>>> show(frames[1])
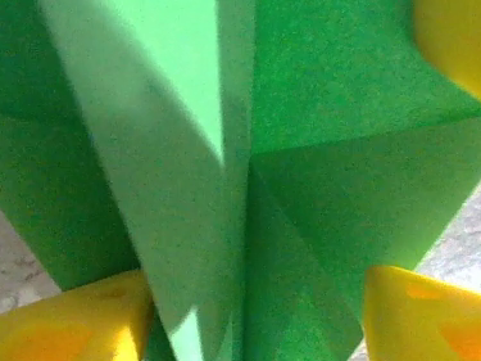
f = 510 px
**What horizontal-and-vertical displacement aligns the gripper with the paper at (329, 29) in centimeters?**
0.9 right and 4.9 up

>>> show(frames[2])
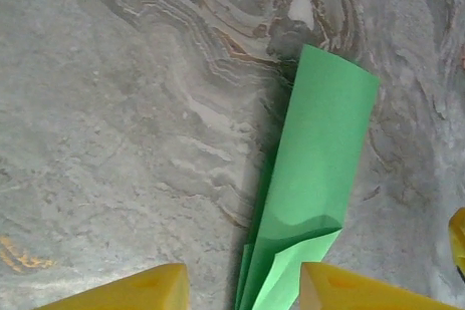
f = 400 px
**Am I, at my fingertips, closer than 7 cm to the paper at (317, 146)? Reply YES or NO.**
NO.

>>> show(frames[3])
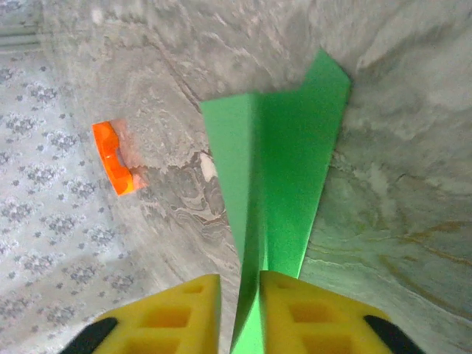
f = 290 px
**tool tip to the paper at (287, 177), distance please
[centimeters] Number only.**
4.4

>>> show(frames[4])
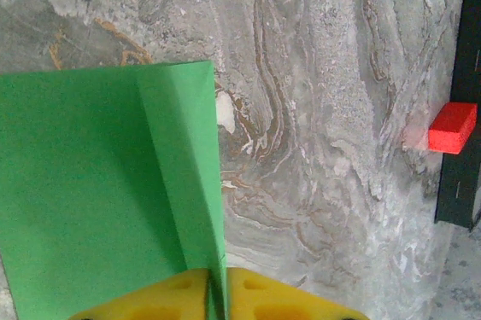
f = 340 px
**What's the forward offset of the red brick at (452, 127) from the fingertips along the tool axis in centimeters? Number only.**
27.6

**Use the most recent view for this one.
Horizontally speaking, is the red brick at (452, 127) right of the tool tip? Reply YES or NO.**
YES.

